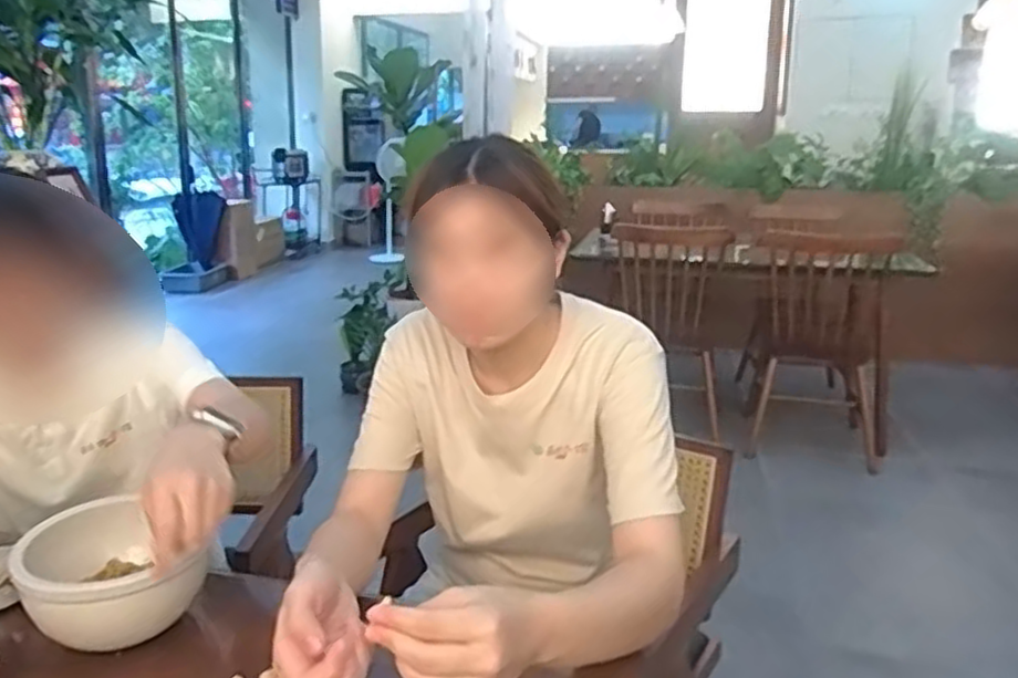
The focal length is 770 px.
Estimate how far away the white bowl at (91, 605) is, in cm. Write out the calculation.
Edges: (8, 569), (209, 569)
Actual span ≈ 20.0 cm
Apparent span = 209 - 8 = 201 px
Distance = focal length · actual span / apparent span = 770 · 20.0 / 201 = 76.6 cm
